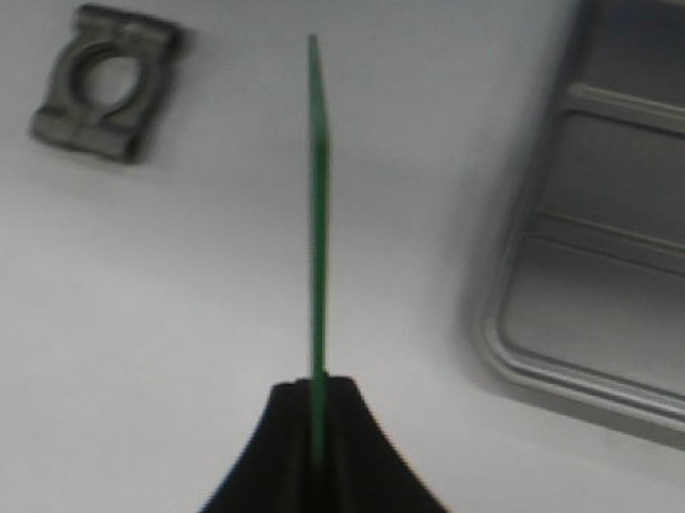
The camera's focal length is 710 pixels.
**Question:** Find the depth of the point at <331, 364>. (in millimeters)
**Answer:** 238 mm

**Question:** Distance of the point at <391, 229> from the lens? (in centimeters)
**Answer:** 24.4 cm

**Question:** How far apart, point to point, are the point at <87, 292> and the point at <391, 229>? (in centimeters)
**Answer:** 10.9 cm

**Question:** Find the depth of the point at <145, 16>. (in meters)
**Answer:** 0.257 m

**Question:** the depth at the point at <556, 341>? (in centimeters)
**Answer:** 23.2 cm

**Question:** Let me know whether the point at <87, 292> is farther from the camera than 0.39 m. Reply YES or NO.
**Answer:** NO

